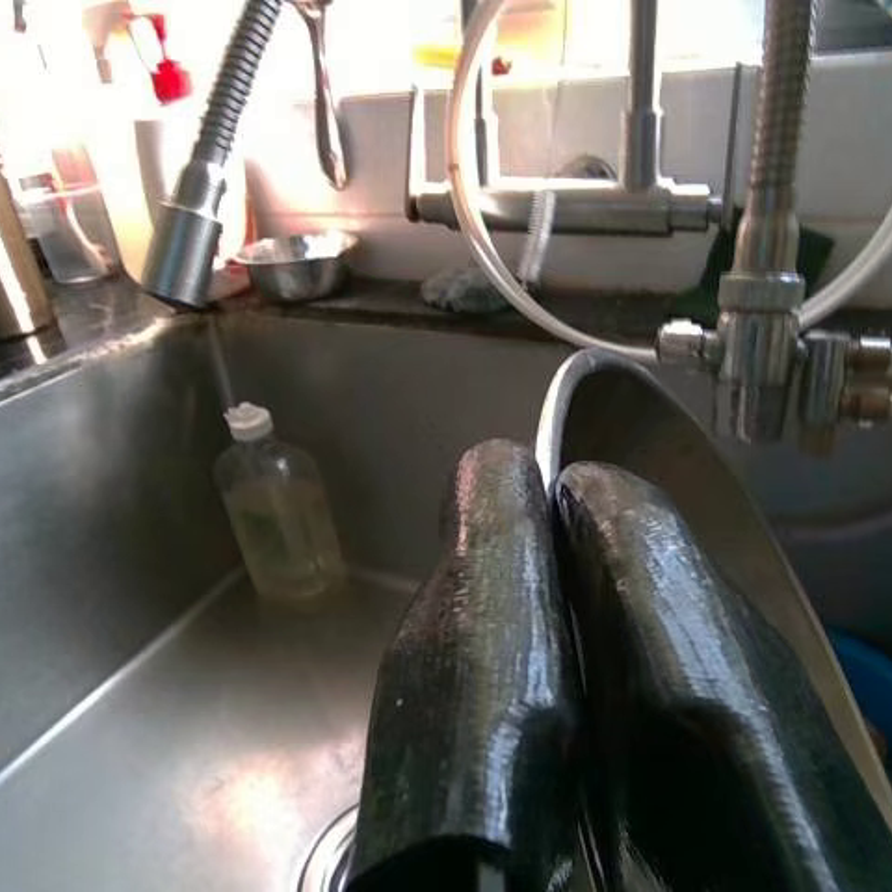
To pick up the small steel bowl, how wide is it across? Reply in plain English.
The small steel bowl is roughly 6.8 cm across.
